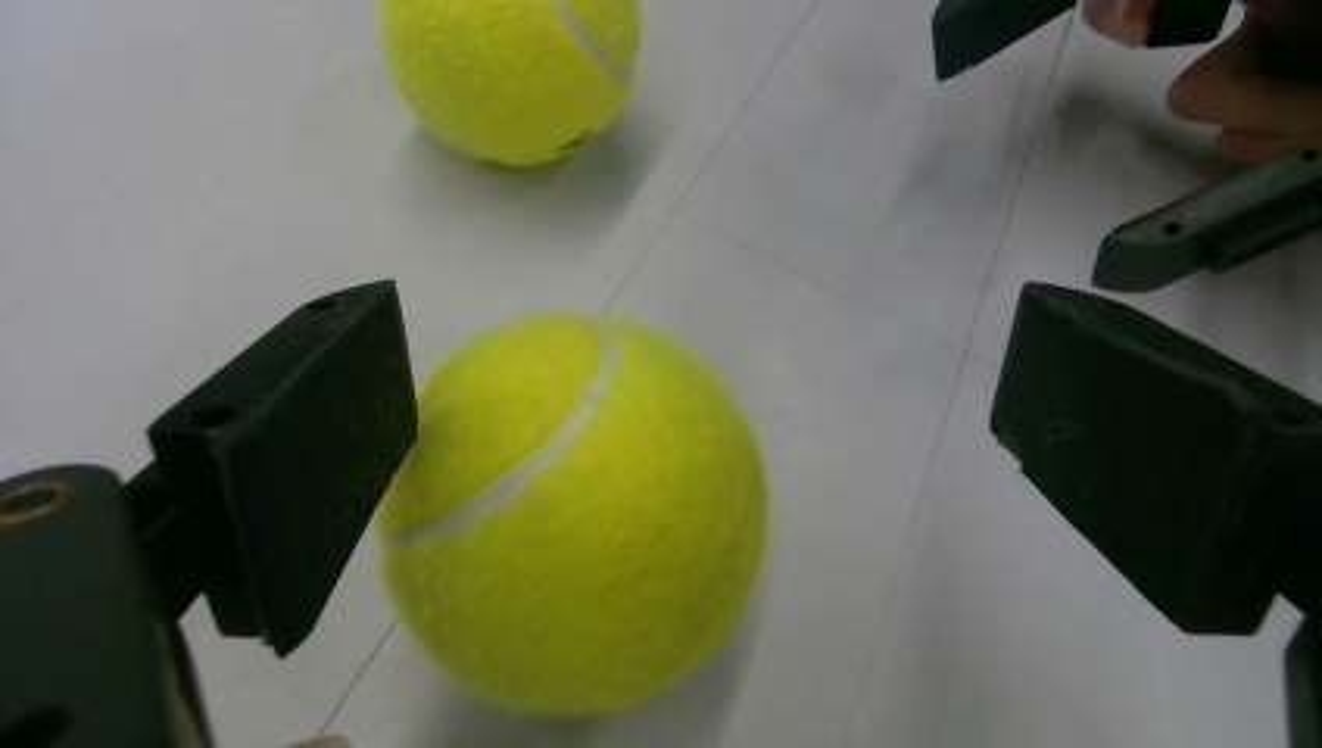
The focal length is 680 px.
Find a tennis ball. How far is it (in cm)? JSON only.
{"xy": [572, 518], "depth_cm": 9.0}
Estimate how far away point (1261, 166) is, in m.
0.14
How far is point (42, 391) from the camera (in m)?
0.15
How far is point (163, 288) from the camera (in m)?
0.17
